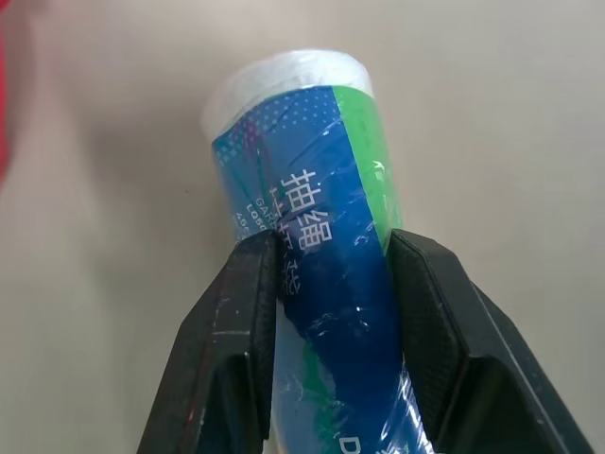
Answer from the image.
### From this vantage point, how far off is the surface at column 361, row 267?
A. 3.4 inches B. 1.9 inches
A.

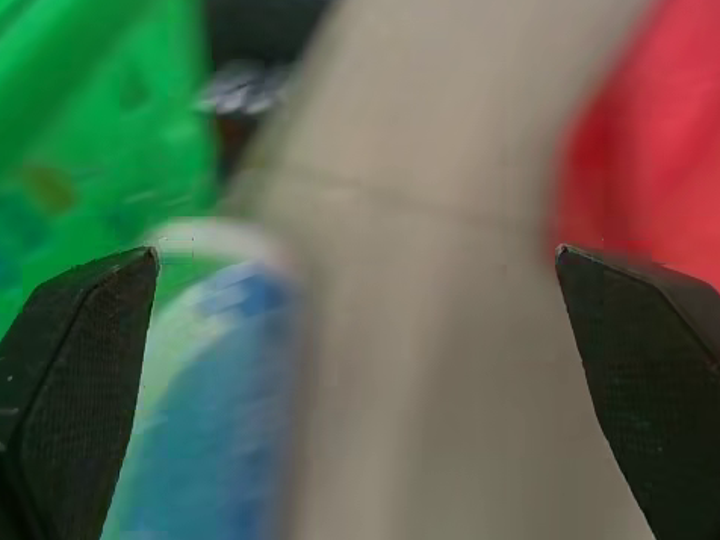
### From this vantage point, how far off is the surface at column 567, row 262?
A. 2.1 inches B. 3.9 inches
B.

